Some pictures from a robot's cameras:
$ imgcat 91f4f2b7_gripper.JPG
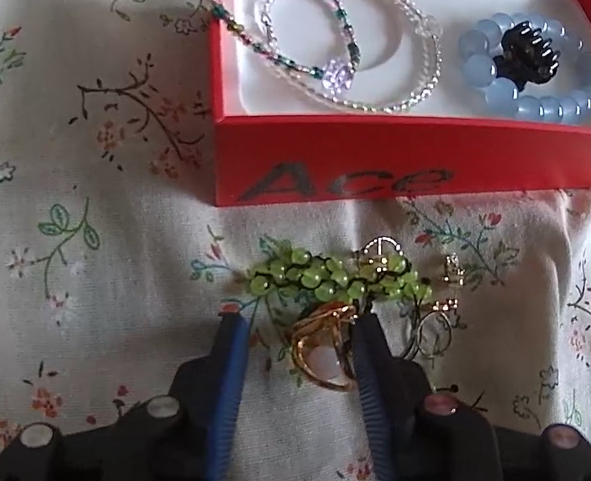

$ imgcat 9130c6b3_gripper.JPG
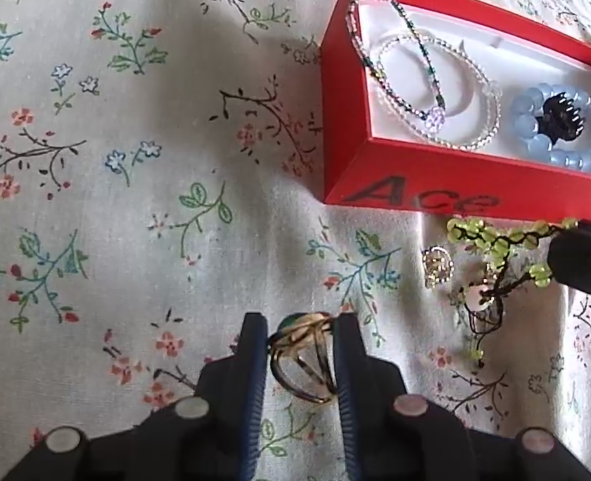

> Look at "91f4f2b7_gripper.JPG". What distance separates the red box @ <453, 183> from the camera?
I'd say 143 mm.
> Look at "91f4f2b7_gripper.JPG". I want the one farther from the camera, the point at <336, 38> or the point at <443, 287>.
That would be the point at <443, 287>.
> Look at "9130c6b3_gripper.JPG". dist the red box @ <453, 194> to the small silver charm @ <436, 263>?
I get 34 mm.
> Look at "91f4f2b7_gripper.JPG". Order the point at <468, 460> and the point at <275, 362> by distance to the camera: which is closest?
It looks like the point at <468, 460> is nearer.
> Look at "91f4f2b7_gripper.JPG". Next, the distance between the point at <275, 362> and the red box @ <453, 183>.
That's roughly 87 mm.
